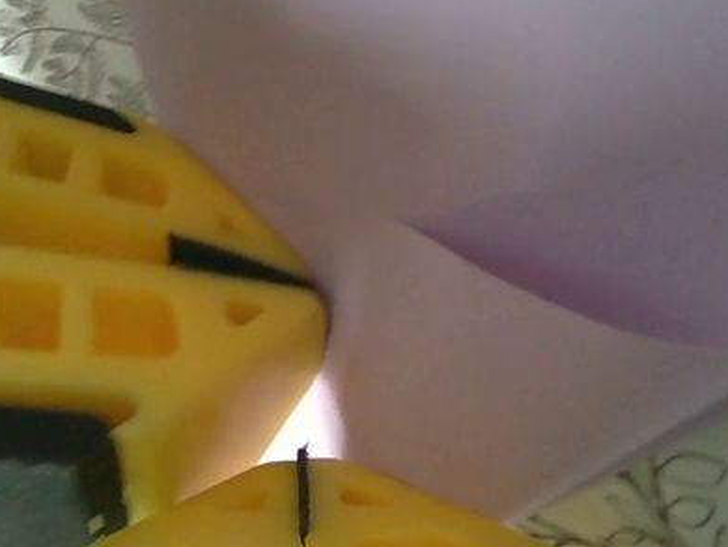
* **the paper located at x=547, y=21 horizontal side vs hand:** right
